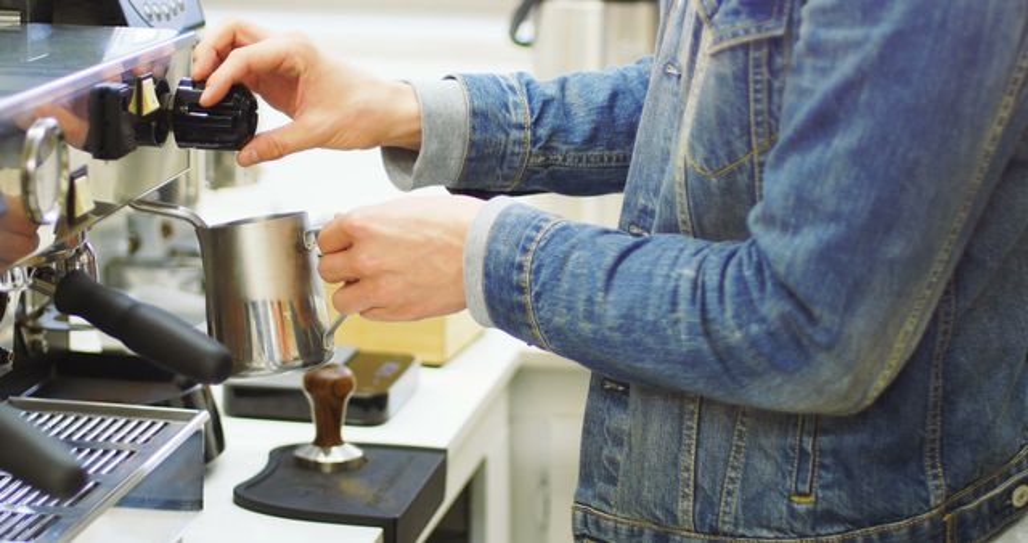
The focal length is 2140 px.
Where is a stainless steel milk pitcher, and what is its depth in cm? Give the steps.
Pixel: (262, 289)
Edges: (174, 204), (309, 365)
Apparent span = sqrt((309 - 174)^2 + (365 - 204)^2) = 210 px
True span: about 15.3 cm
Distance from the camera = focal length * true span / apparent span = 2140 * 15.3 / 210 = 155.9 cm
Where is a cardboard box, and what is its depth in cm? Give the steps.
Pixel: (412, 336)
Edges: (336, 336), (477, 336)
Apparent span = 477 - 336 = 141 px
True span: about 14.1 cm
Distance from the camera = focal length * true span / apparent span = 2140 * 14.1 / 141 = 214.0 cm
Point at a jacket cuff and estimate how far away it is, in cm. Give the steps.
Pixel: (514, 269)
Edges: (511, 334), (518, 204)
Apparent span = sqrt((518 - 511)^2 + (334 - 204)^2) = 130 px
True span: about 8.5 cm
Distance from the camera = focal length * true span / apparent span = 2140 * 8.5 / 130 = 139.9 cm
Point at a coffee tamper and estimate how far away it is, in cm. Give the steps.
Pixel: (328, 420)
Edges: (328, 471), (330, 363)
Apparent span = sqrt((330 - 328)^2 + (471 - 363)^2) = 108 px
True span: about 9.0 cm
Distance from the camera = focal length * true span / apparent span = 2140 * 9.0 / 108 = 178.3 cm
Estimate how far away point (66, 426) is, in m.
1.537
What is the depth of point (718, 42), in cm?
139.1
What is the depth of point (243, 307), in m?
1.561
